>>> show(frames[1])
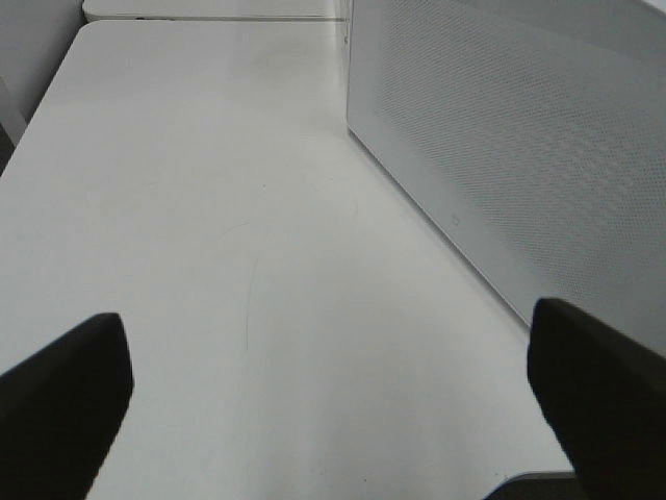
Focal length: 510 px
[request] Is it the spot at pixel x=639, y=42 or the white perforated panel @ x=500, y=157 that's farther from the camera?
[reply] white perforated panel @ x=500, y=157
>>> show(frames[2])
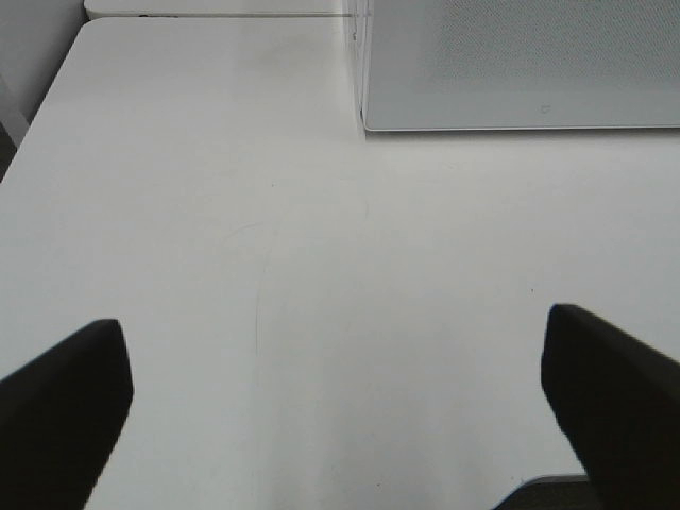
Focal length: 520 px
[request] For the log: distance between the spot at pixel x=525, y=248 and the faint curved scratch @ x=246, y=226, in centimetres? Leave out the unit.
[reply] 24.1
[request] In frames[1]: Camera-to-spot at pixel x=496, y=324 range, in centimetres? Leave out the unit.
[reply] 40.1
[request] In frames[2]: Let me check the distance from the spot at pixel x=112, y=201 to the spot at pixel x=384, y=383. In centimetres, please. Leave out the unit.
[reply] 29.7
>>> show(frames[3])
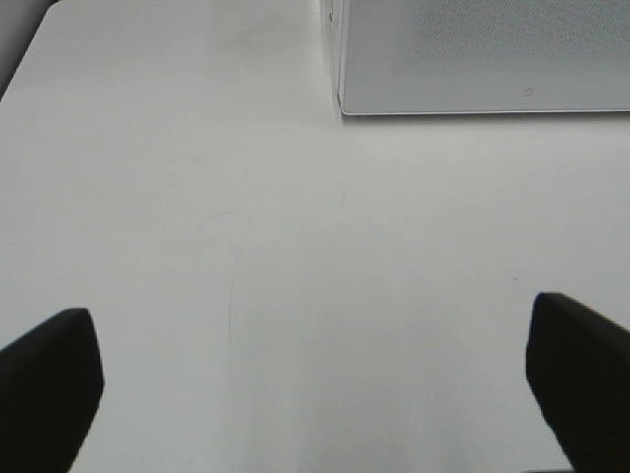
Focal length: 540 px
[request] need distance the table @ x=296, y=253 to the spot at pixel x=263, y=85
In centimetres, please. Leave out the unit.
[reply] 23.0
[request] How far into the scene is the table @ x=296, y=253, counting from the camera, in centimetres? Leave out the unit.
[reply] 44.4
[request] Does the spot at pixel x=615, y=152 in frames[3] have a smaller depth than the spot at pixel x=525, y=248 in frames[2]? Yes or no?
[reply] No
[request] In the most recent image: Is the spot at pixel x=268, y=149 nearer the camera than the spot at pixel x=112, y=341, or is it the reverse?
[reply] spot at pixel x=112, y=341
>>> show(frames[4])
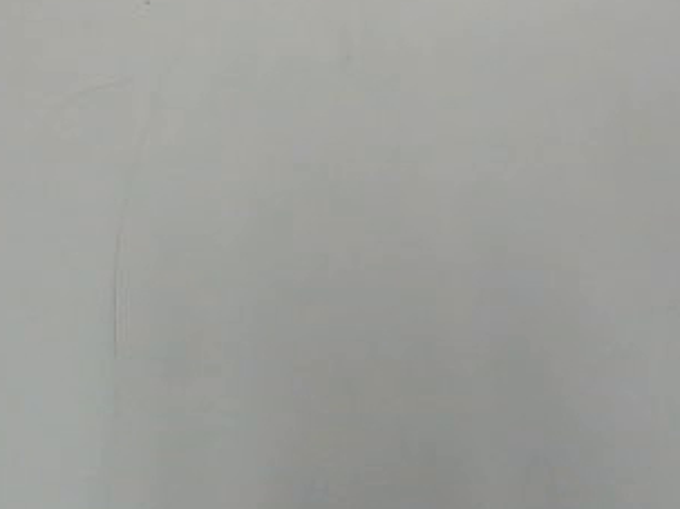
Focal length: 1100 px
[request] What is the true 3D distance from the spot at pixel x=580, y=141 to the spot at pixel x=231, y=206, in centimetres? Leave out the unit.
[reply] 14.6
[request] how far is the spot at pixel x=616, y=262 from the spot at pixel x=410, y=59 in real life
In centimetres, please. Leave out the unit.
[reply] 12.4
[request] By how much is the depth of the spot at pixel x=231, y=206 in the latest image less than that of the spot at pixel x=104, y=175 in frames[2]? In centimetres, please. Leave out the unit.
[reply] 7.4
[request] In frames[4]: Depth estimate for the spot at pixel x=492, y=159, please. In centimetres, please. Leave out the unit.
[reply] 44.9
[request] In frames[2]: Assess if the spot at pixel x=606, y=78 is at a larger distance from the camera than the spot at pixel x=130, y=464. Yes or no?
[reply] Yes
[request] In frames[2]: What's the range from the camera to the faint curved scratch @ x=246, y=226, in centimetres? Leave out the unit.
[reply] 46.4
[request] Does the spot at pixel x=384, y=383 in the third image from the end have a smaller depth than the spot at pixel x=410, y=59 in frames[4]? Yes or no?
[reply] Yes
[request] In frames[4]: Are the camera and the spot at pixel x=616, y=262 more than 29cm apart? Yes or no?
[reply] Yes
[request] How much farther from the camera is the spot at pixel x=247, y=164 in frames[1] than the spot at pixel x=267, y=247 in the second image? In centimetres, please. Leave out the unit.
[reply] 7.1
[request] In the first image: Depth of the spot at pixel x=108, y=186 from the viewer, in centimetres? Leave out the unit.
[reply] 49.5
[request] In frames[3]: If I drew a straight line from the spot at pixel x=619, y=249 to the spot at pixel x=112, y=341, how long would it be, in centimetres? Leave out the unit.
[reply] 40.3
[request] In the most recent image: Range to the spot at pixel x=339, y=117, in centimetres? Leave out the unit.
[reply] 45.7
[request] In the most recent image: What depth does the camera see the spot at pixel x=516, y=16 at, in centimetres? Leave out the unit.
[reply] 49.2
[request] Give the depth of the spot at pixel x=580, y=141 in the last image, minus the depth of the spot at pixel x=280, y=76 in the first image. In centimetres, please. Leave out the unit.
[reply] -16.5
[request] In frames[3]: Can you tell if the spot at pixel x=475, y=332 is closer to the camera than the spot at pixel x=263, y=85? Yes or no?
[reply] Yes
